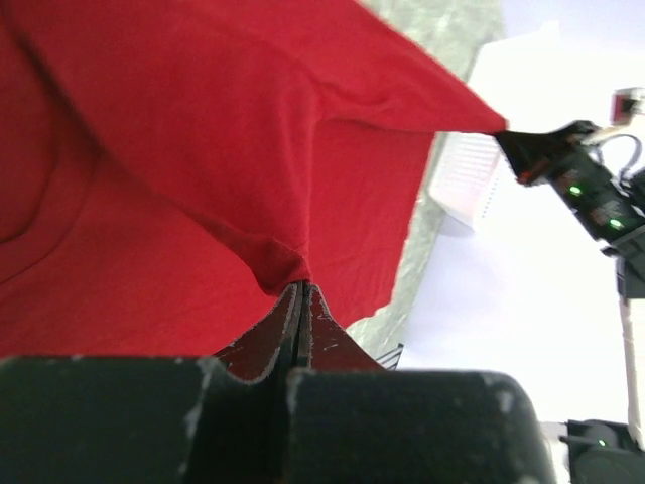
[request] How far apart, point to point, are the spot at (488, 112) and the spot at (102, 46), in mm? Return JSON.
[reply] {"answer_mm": 472}
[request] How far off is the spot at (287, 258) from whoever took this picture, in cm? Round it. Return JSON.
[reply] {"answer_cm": 16}
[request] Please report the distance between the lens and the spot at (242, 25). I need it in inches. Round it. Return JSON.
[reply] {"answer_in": 10}
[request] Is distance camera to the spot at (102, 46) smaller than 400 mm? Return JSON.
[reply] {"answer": true}
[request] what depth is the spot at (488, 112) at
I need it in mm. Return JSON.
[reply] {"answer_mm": 519}
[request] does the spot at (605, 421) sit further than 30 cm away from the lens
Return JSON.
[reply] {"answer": true}
